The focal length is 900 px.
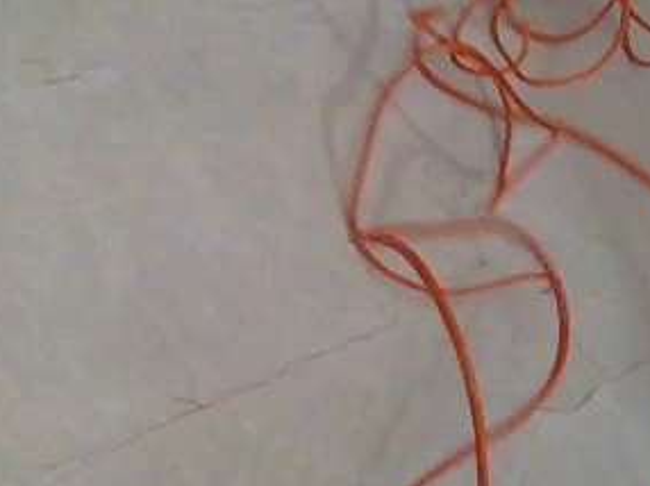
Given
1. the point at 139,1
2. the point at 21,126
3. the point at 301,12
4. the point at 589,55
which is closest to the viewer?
the point at 21,126

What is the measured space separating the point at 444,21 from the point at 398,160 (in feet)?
0.15

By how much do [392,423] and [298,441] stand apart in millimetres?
28

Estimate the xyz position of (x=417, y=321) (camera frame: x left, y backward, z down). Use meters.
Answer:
(-0.024, -0.239, 0.021)

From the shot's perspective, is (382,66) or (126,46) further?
(382,66)

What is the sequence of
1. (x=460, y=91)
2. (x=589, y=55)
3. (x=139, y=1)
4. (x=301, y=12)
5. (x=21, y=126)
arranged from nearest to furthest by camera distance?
(x=21, y=126), (x=139, y=1), (x=301, y=12), (x=460, y=91), (x=589, y=55)

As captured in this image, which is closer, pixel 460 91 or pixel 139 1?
pixel 139 1

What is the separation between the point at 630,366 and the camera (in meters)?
0.28

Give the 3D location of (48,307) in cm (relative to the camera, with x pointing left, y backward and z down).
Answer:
(5.9, -18.6, 1.4)

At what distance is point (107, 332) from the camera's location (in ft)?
0.63

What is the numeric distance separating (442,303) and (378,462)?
4.7 cm

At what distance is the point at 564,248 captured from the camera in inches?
10.78

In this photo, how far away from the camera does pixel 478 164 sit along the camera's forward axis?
0.853ft

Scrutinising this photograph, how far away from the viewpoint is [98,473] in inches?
7.31

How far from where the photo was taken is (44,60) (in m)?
0.20

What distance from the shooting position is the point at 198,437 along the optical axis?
7.86 inches

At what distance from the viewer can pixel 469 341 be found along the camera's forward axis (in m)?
0.25

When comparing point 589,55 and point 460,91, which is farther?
point 589,55

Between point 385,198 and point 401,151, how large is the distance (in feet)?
0.05

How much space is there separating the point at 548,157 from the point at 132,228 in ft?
0.45

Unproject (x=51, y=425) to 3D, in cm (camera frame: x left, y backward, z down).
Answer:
(5.8, -18.2, 3.8)

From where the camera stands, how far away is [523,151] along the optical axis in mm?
271

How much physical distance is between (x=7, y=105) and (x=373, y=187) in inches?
3.77
